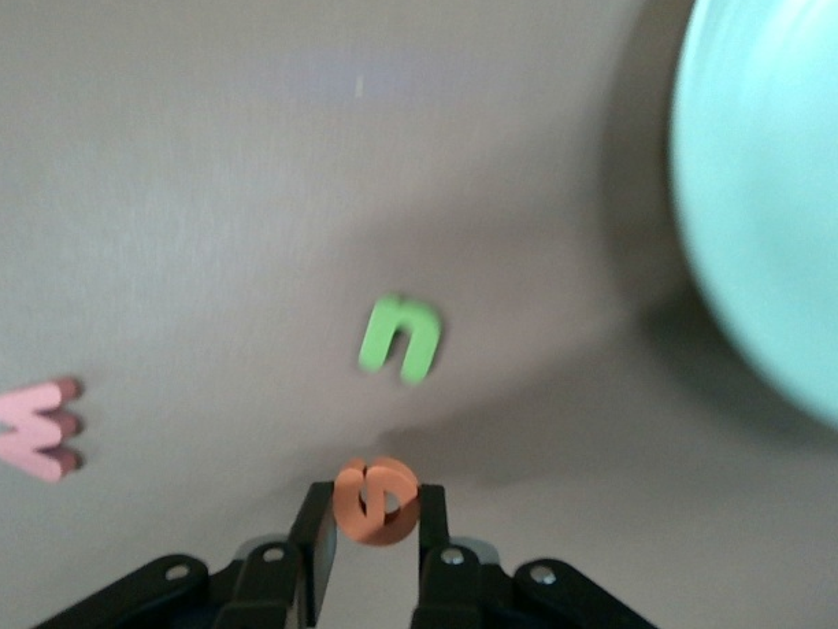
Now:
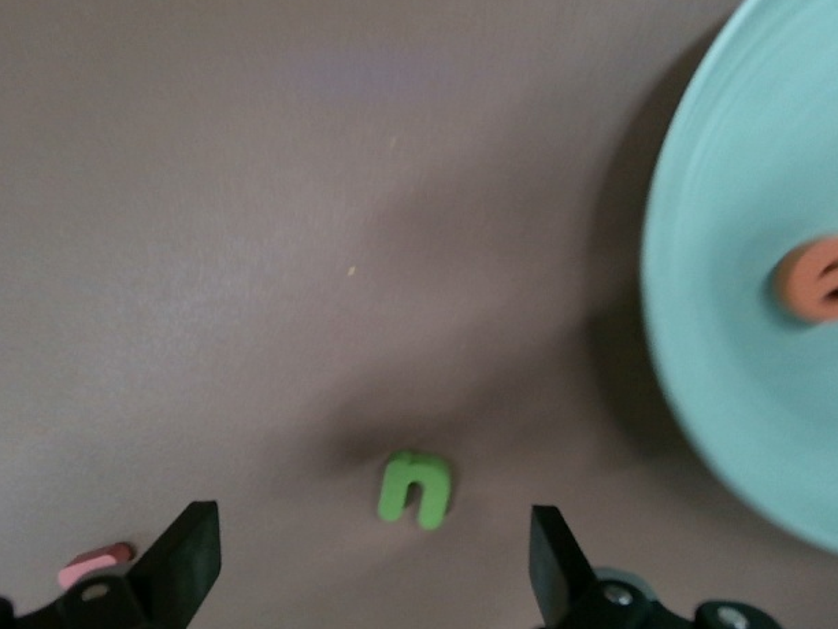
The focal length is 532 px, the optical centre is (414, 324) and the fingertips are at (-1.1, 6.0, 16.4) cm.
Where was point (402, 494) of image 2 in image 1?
[387, 340]
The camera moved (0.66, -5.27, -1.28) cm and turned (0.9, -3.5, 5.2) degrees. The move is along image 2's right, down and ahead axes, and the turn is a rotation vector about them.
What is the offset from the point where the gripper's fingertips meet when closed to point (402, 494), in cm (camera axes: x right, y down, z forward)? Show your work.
Match in image 1: (387, 340)
Lens distortion: small
Without the rotation = (387, 340) rotated by (-0.9, 3.5, -5.2) degrees = (421, 349)
Parallax in y = 349 - 494 = -145 px
Pixels from centre = 349 - 324 = 25 px
Depth = (focal length * move down - pixels from centre * move ahead) / parallax = (532 * (-5.27) - 25 * (-1.28)) / (-145) = (-2803.64 - (-32)) / (-145) = -2771.64 / (-145) = 19.1 cm
Right of the camera = (x - centre x) * depth / focal length = (402 - 414) * 19.1 / 532 = -0.4 cm
Down from the camera = (y - centre y) * depth / focal length = (494 - 324) * 19.1 / 532 = 6.1 cm
Offset = (right, down, depth) - fingertips = (-0.4, 6.1, 19.1) - (-1.1, 6.0, 16.4) = (0.7, 0.1, 2.7) cm
Would the fingertips close on that exact spot? no
